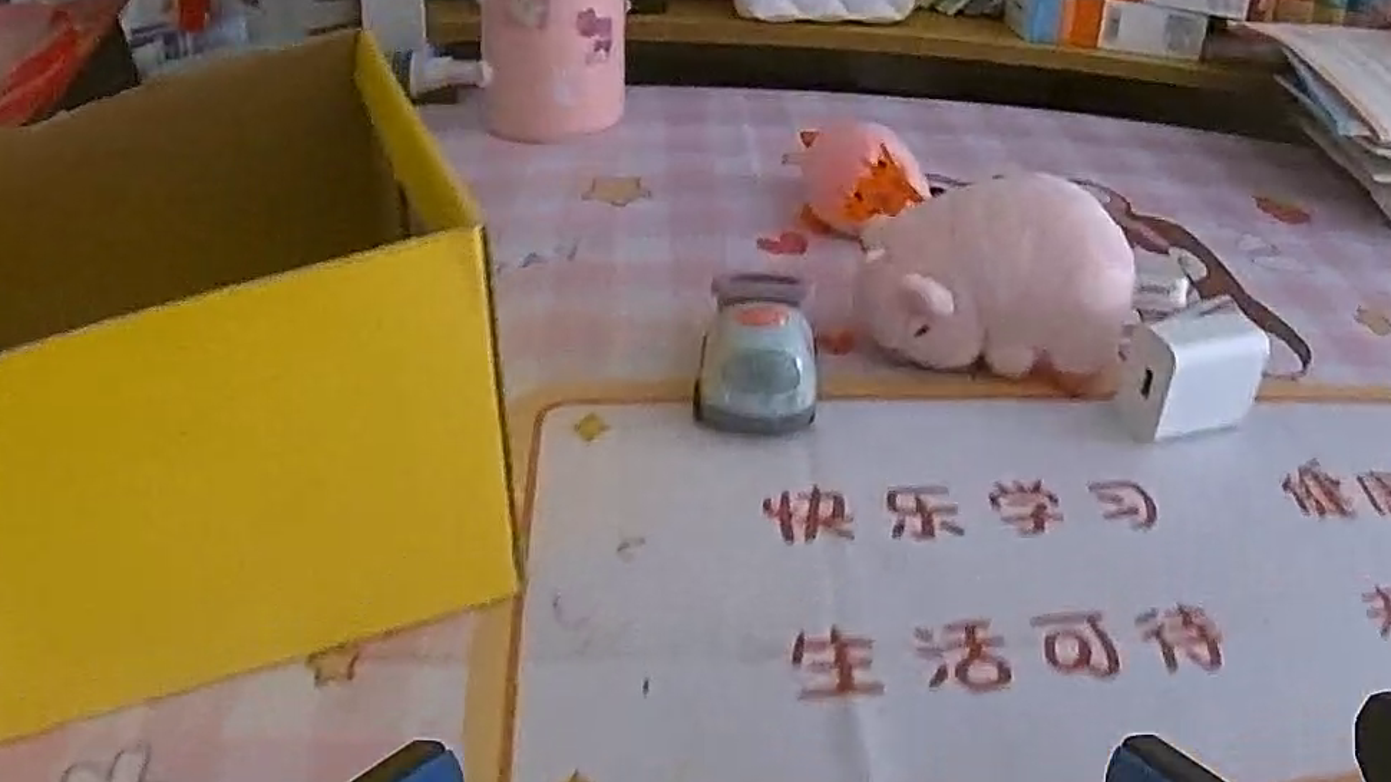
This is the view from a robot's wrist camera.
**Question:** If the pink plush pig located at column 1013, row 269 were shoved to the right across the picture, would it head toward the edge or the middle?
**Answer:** the edge

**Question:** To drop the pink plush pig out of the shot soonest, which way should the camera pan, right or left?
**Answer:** left

